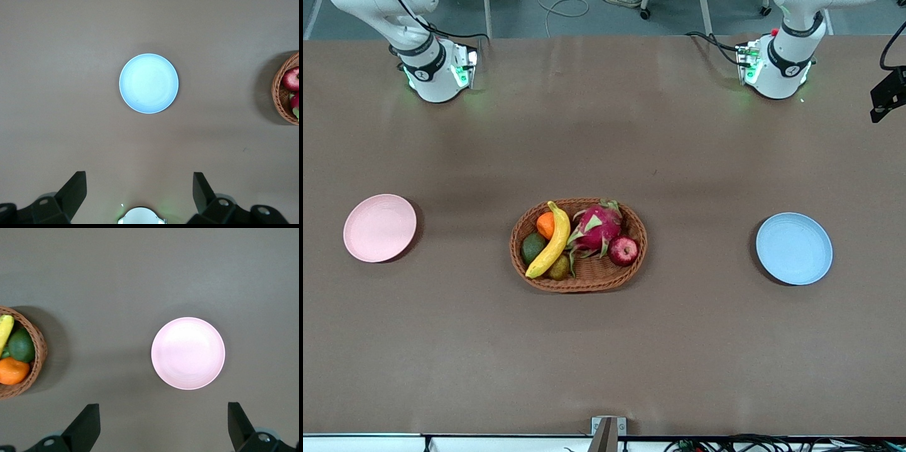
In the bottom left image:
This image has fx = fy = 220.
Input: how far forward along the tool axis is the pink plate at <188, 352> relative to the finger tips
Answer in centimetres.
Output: 43 centimetres.
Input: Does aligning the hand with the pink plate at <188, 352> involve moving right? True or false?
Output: True.
